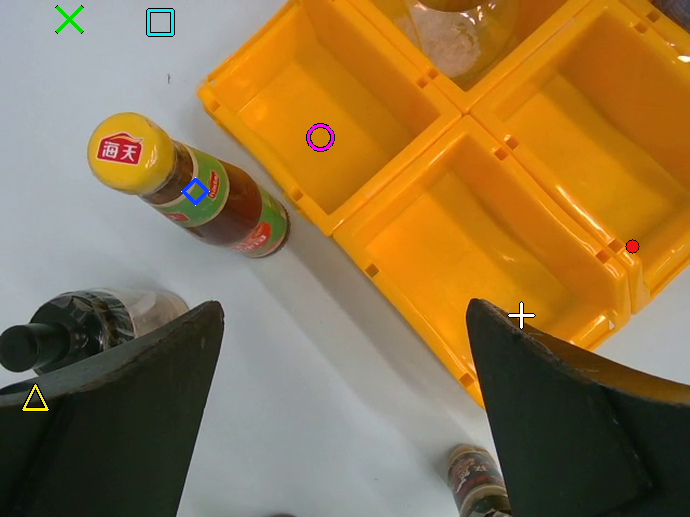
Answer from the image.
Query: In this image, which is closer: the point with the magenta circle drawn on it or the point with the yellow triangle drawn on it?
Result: The point with the yellow triangle drawn on it.
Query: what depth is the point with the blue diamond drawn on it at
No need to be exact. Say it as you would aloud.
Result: Eight inches.
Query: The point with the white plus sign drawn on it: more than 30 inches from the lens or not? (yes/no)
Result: No.
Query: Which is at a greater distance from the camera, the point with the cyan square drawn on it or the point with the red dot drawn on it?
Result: The point with the cyan square drawn on it.
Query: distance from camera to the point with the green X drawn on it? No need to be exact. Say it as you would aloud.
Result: Sixteen inches.
